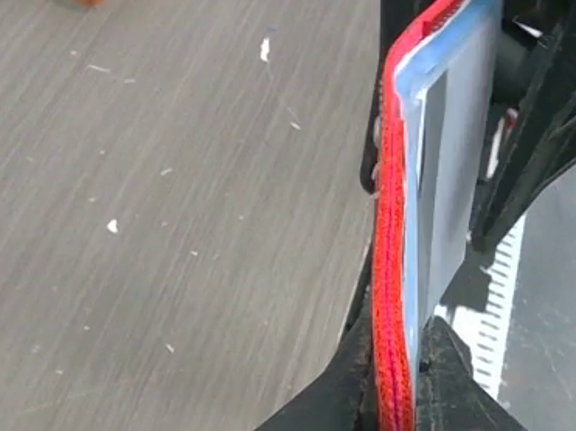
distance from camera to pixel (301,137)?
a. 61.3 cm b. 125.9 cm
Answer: a
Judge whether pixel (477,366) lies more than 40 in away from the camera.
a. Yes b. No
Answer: b
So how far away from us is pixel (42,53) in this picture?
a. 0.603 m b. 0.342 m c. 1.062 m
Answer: a
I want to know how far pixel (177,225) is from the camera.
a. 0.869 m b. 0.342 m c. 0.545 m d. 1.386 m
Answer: c
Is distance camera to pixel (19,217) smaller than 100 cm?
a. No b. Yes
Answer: b
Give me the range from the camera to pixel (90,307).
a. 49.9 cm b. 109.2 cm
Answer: a
